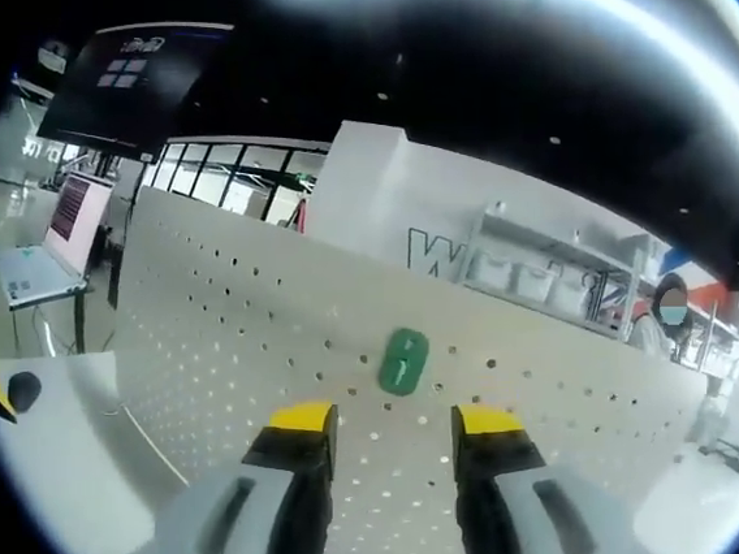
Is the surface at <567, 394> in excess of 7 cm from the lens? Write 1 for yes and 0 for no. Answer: 1
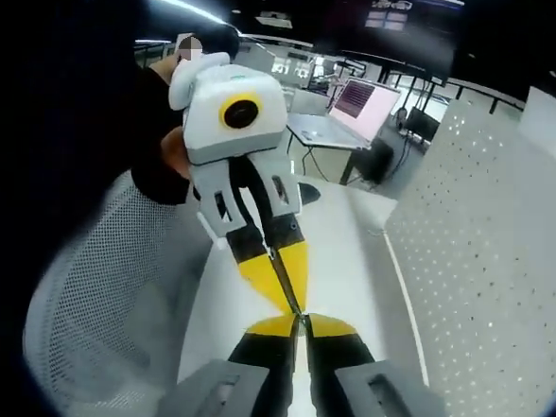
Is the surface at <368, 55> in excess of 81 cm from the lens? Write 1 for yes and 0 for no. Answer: 0
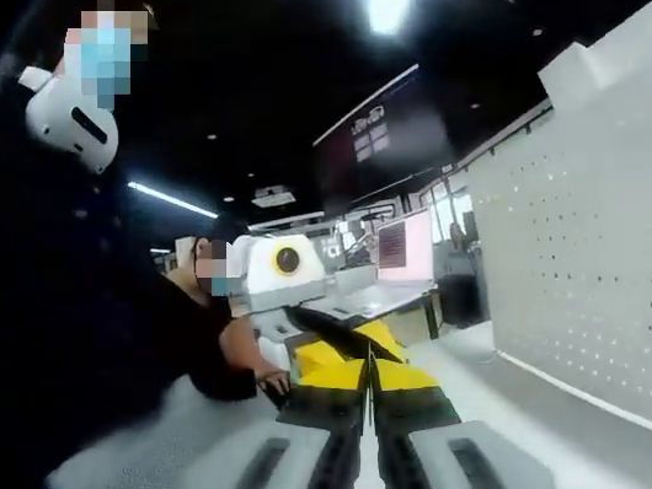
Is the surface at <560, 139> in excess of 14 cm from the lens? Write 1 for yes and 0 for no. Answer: 1
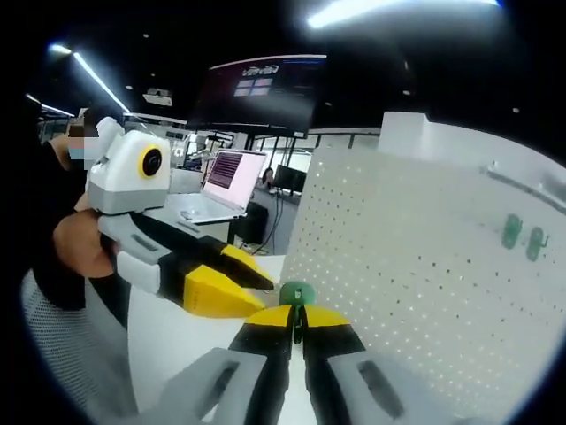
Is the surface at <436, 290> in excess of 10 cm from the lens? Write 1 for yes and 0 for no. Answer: 1
